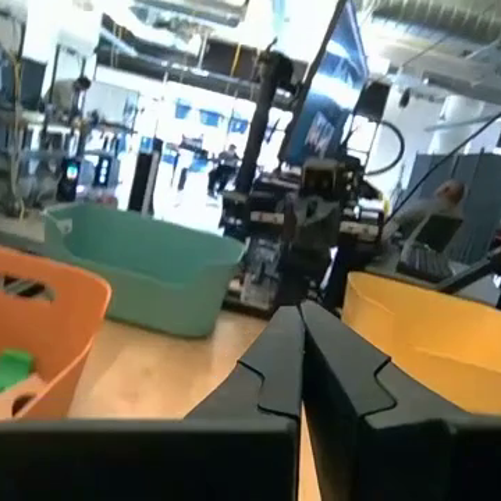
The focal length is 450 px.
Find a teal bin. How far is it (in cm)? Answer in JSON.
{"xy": [164, 263], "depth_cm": 75.0}
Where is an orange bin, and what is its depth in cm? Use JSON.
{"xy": [462, 347], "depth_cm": 73.2}
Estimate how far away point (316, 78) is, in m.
1.163
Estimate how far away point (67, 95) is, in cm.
463.9
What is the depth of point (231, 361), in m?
0.585
